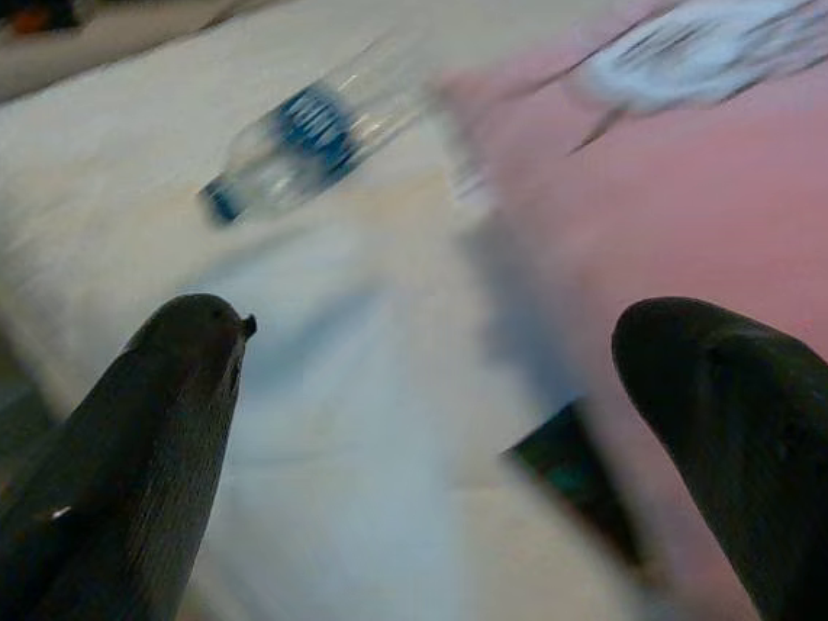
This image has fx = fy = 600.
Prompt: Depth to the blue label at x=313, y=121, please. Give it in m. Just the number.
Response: 0.411

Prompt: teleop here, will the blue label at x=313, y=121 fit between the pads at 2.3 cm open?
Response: no

